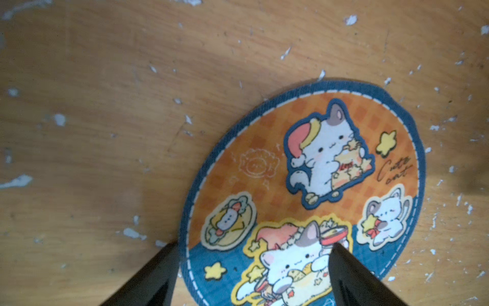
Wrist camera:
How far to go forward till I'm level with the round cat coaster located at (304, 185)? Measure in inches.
0.8 inches.
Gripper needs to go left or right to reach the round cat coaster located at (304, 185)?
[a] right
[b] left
a
